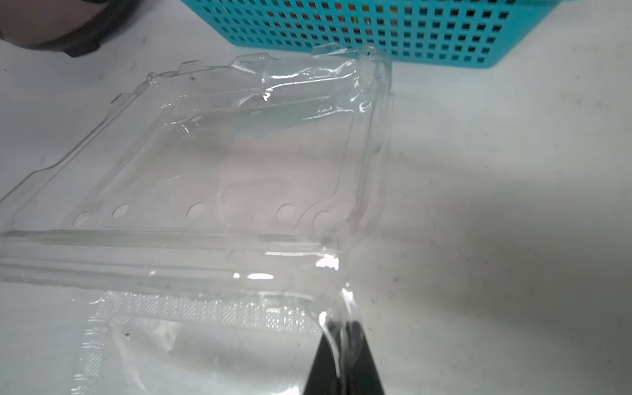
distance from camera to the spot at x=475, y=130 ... 227 millimeters
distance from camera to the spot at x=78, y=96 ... 349 millimeters
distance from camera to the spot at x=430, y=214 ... 218 millimeters
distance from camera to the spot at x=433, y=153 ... 231 millimeters
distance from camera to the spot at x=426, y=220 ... 218 millimeters
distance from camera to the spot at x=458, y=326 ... 194 millimeters
